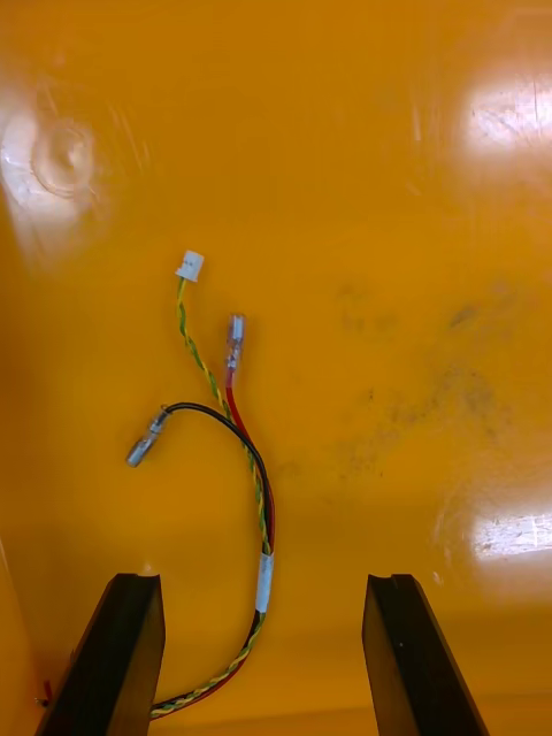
So how far away from us is the spot at pixel (176, 40) in this picture?
124 mm
What's the 3D distance the spot at pixel (176, 40) to the spot at pixel (170, 339)?
84 mm
Between the spot at pixel (253, 733) and the spot at pixel (246, 53), what's closest to the camera?
the spot at pixel (246, 53)
Who's closer to the camera, the spot at pixel (181, 595) or the spot at pixel (170, 339)?
the spot at pixel (170, 339)
How far does the camera sit from the spot at pixel (378, 419)?
151 mm
